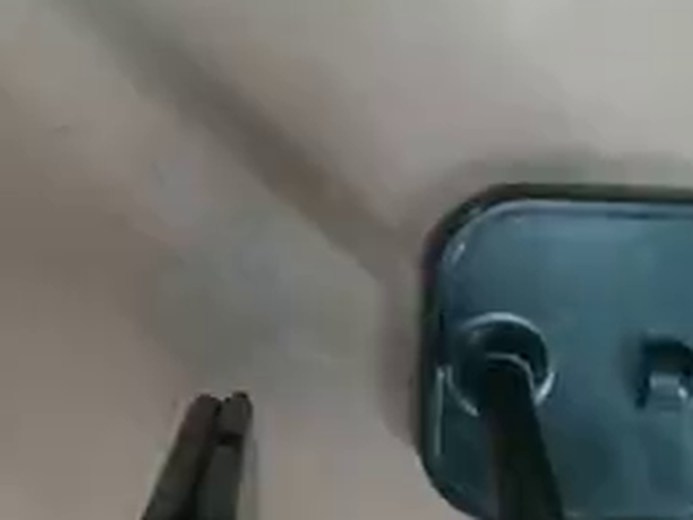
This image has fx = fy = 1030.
Question: Is it the case that the surface at (118, 492) lies farther from the camera than the surface at (185, 62)?
Answer: Yep.

